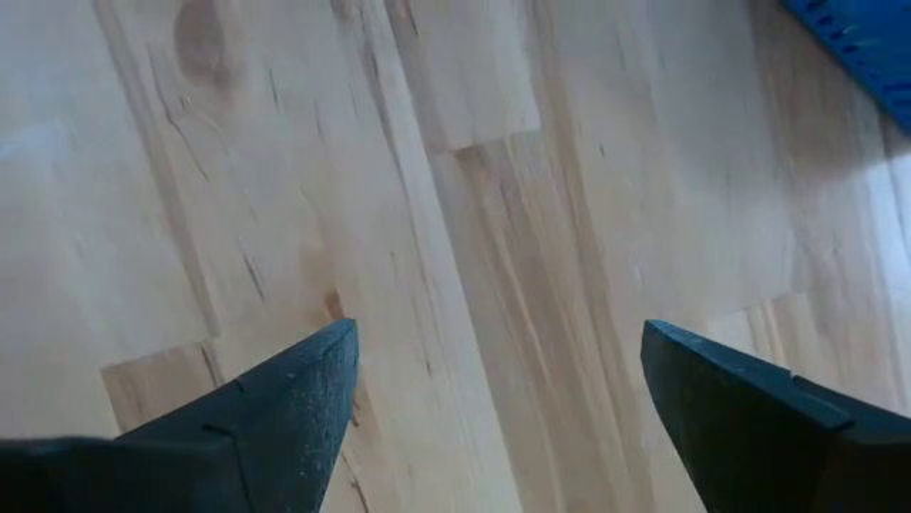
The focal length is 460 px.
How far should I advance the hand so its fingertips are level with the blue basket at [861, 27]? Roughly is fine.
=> 8 cm
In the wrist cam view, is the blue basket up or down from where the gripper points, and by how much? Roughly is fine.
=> 7 cm up
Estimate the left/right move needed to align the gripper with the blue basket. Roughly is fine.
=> 12 cm right
